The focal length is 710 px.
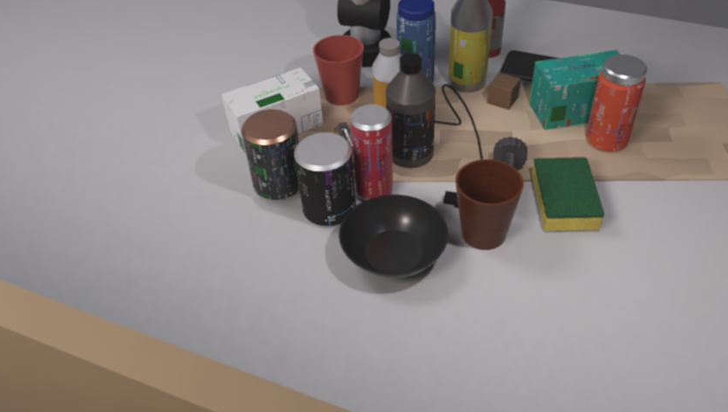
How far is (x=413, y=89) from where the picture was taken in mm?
951

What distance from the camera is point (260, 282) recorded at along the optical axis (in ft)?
2.955

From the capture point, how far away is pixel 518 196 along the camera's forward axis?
0.860 metres

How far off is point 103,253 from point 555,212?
0.598 meters

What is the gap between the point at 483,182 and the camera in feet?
3.027

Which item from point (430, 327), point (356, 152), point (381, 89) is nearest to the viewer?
point (430, 327)

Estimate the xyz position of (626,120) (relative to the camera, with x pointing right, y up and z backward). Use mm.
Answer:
(367, 119, -995)

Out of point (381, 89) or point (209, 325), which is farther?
point (381, 89)

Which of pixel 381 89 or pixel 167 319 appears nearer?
pixel 167 319

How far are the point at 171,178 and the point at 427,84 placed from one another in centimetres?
39.9

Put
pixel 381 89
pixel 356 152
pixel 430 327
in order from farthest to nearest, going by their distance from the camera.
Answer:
pixel 381 89, pixel 356 152, pixel 430 327

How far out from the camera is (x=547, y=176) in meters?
0.967

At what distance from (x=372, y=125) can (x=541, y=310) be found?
1.007ft

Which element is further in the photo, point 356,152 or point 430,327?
point 356,152

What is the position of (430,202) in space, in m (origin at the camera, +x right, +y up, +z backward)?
(0.093, 0.004, -0.987)

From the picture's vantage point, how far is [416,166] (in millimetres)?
1034

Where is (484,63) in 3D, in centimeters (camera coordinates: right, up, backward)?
(19.1, 22.6, -113.0)

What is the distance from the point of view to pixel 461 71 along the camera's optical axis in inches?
44.60

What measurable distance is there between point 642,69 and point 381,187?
38.5cm

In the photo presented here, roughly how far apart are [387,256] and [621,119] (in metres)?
0.386

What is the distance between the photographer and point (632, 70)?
955mm

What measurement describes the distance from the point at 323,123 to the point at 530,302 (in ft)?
1.463

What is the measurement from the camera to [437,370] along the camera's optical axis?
79.9 cm
